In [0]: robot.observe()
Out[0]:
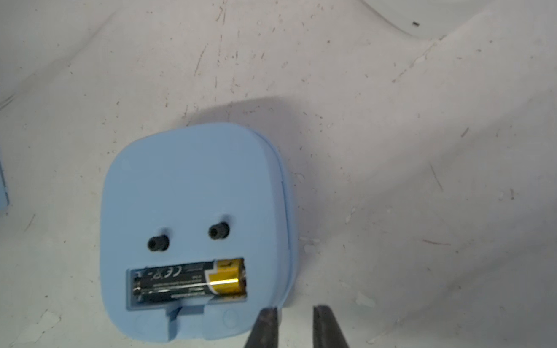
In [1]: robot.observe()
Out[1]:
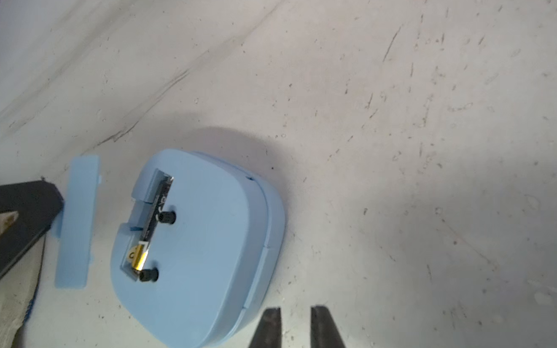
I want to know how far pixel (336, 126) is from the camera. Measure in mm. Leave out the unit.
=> 162
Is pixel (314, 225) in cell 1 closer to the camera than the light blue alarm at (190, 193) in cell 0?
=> No
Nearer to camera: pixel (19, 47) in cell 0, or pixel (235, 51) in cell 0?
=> pixel (235, 51) in cell 0
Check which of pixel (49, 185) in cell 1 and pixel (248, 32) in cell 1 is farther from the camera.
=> pixel (248, 32) in cell 1
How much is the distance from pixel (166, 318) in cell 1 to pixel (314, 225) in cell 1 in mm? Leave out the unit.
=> 87
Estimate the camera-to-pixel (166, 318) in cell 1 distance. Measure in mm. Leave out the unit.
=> 149
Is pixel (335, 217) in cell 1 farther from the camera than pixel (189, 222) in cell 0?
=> Yes
